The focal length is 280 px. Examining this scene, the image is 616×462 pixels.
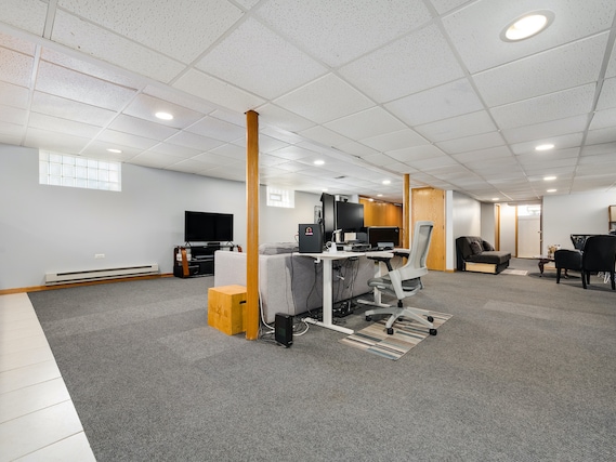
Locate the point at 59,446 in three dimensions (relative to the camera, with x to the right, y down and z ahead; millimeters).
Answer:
(-1308, 1131, 1450)

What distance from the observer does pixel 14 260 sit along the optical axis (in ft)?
16.3

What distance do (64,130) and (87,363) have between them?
3.61 metres

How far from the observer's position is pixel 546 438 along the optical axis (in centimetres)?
155

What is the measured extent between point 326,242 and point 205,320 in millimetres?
1864

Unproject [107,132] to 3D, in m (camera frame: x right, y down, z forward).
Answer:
(-3.04, -1.49, 4.19)

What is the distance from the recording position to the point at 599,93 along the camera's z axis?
2746 millimetres

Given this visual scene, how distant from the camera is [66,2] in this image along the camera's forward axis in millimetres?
1721

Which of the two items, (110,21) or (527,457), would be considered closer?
(527,457)

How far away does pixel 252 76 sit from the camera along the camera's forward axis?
2.53m

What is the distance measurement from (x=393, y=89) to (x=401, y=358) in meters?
2.56

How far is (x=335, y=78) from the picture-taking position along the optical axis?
8.43 feet

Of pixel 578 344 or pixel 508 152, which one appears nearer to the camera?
pixel 578 344

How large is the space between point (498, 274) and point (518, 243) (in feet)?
22.7

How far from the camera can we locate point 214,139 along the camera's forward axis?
14.5 feet

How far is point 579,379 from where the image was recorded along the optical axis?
7.20 feet

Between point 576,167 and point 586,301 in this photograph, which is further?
point 576,167

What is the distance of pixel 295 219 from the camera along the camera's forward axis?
9902mm

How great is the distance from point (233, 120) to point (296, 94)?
1187mm

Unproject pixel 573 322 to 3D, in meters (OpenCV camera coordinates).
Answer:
(3.38, 1.17, 3.59)

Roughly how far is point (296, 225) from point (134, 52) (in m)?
7.79

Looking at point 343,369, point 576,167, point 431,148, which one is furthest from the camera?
point 576,167

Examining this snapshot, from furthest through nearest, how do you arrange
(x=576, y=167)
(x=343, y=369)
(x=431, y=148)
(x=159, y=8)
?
(x=576, y=167) → (x=431, y=148) → (x=343, y=369) → (x=159, y=8)
